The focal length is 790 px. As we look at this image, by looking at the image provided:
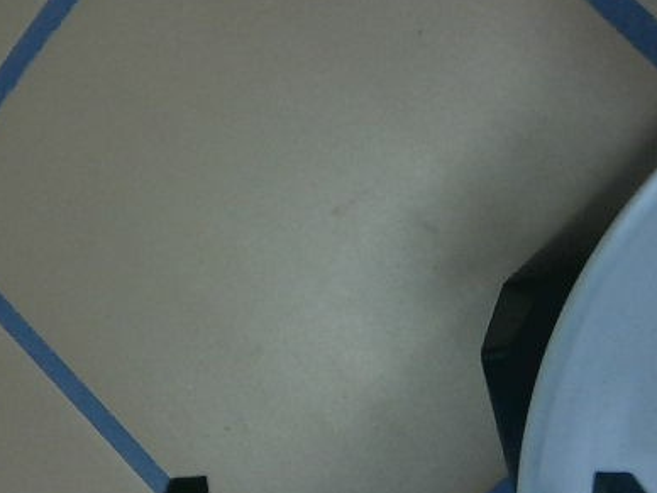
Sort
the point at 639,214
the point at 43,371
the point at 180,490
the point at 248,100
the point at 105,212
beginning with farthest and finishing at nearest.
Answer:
the point at 43,371
the point at 105,212
the point at 248,100
the point at 639,214
the point at 180,490

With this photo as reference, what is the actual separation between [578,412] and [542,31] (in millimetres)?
114

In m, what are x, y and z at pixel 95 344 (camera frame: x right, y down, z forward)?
(-0.089, 0.038, 0.303)

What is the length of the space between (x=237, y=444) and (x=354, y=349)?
6.0 cm

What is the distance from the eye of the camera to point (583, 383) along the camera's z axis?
0.204 meters

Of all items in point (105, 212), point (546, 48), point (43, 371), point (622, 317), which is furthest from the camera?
point (43, 371)

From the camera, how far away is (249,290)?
0.281 metres

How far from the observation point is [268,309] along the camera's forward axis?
28.0 centimetres

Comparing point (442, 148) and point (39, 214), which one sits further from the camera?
point (39, 214)

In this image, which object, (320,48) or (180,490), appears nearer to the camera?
(180,490)

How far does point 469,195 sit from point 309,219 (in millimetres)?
55

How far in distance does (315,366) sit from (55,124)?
13.1 cm

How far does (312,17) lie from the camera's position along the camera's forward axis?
0.844 ft

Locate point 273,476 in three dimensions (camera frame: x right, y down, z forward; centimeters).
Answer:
(-2.0, 8.5, 29.2)

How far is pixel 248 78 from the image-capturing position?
10.51 inches

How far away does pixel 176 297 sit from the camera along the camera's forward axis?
0.949 ft

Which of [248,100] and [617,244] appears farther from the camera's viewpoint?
[248,100]

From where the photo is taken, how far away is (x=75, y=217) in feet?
0.969

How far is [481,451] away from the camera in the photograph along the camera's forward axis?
0.268m

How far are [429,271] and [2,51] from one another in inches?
6.97

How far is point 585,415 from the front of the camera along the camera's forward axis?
0.209 metres

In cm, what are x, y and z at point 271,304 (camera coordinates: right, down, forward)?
(-2.0, 2.0, 27.9)
